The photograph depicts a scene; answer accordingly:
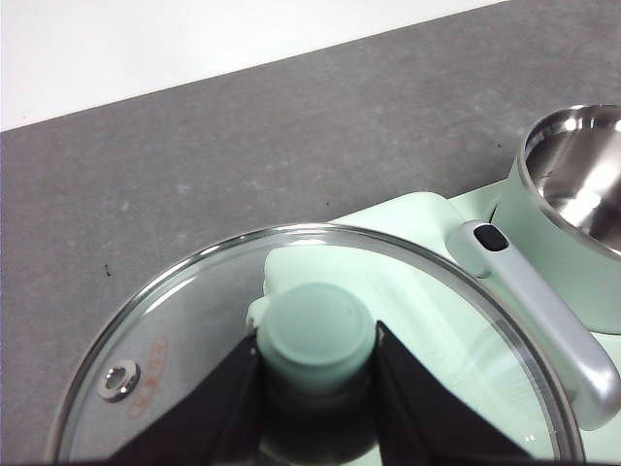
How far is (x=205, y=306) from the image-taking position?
6.37 inches

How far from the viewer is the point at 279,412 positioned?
0.104 meters

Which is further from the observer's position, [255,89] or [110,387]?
[255,89]

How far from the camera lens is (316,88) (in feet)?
2.032

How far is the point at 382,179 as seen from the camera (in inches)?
19.96

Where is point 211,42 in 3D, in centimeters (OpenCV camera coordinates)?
(-14.5, -26.1, 60.3)

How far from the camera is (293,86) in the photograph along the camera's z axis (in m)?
0.623

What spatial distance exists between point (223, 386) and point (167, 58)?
602 millimetres

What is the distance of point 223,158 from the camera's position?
536 millimetres

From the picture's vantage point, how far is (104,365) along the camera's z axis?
0.146 meters

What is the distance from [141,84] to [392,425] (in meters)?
0.632

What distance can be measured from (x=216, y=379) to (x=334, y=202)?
1.325 feet

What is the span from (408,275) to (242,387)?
0.098 meters

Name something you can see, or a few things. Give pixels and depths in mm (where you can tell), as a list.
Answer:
- small steamer (572, 194): 381 mm
- glass lid (176, 340)

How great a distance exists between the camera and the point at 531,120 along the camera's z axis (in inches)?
22.13

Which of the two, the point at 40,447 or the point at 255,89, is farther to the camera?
the point at 255,89

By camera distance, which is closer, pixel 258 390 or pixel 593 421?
pixel 258 390

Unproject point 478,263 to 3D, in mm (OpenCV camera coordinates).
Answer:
(109, 20, 299)
